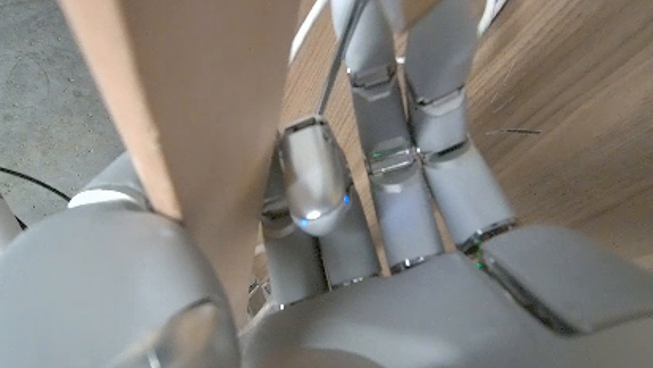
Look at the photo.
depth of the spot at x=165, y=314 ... 4.4 cm
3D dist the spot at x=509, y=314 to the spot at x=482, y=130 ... 25.4 cm
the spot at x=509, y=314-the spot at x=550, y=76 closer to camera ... the spot at x=509, y=314
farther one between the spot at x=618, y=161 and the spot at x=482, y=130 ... the spot at x=482, y=130
